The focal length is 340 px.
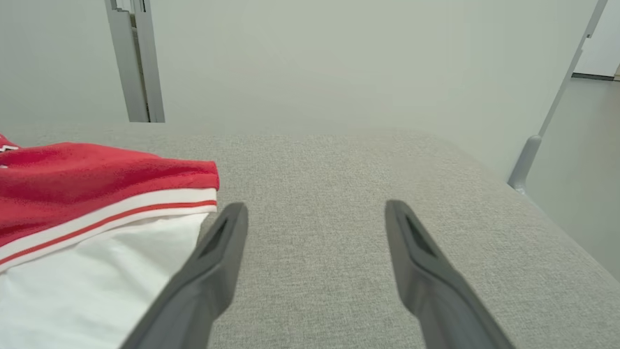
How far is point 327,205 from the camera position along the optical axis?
1.075ft

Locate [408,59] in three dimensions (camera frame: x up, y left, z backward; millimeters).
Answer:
(256, -220, -780)

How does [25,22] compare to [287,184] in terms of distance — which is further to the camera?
[25,22]

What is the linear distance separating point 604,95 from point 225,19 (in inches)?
150.75

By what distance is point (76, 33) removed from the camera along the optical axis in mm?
649

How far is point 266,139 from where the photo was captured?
1.455ft

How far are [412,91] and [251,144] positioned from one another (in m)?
0.531

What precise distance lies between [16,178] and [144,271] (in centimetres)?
10.3

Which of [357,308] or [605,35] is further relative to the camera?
[605,35]

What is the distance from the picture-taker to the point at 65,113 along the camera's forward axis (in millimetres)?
720

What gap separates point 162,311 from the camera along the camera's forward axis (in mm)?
68

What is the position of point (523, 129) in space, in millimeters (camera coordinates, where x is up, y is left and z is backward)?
(120, -574, -934)

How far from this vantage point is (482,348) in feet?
0.202

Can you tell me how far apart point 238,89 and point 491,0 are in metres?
0.574

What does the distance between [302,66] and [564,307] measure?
24.76 inches

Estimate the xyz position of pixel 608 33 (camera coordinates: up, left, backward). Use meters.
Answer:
(1.283, -2.704, -3.112)

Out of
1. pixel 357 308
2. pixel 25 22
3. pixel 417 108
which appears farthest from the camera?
pixel 417 108

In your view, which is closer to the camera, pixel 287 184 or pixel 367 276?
pixel 367 276

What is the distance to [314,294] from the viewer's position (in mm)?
240

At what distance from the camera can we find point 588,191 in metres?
1.703

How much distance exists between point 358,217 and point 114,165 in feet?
0.666

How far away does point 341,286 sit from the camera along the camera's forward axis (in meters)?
0.249

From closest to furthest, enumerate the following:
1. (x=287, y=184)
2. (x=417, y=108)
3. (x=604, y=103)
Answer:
(x=287, y=184)
(x=417, y=108)
(x=604, y=103)
